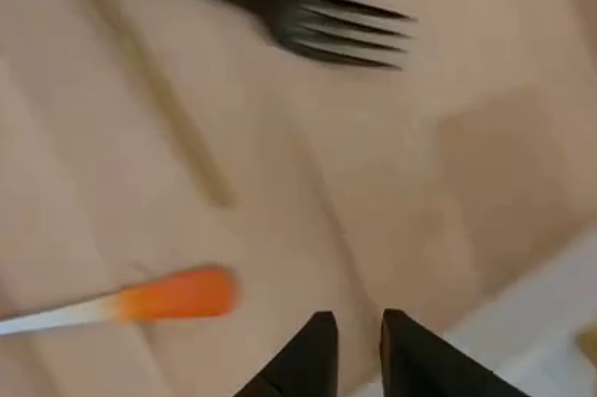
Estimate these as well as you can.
Query: Tell me how far the end effector's fingertips are from the orange-handled fork at (193, 293).
Options: 11cm | 25cm
Result: 11cm
